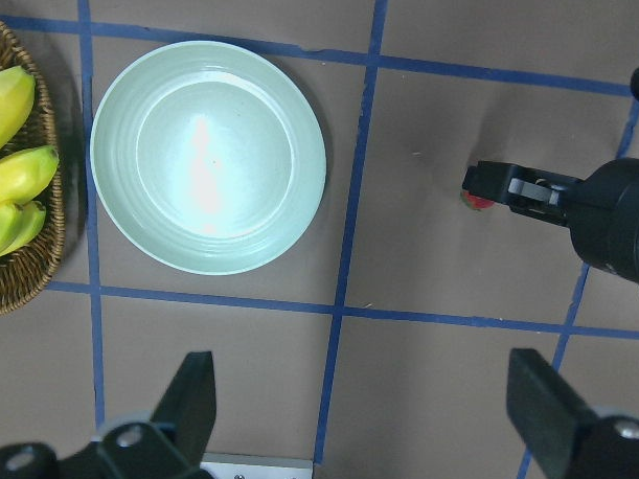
### Please tell me the depth of the surface at (629, 477) as seen from the camera. (in cm) Tell me briefly.
Roughly 8.2 cm from the viewpoint.

### Given the surface at (99, 310) and the surface at (287, 119), return the one farther from the camera. Answer in a sentence.
The surface at (99, 310) is deeper.

### Estimate the distance between the camera and the surface at (612, 245). (in cm) Tell me briefly.
About 27.5 cm.

### Which of these is closer to the viewer: the surface at (606, 120) or the surface at (9, 136)? Answer in a sentence.
The surface at (9, 136) is closer to the camera.

### Looking at this photo, what's the depth of the surface at (453, 8)? (in cm) Answer in a sentence.
It's about 40.0 cm away.

### What is the distance between the surface at (606, 120) and the surface at (99, 310), measured point to point? (in cm) Answer in a sentence.
I get 50.5 cm.

